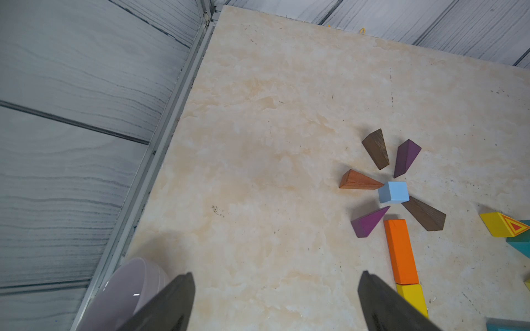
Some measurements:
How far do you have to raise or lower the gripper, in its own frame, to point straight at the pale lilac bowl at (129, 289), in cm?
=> 15.4 centimeters down
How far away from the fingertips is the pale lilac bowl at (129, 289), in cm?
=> 26.5 centimeters
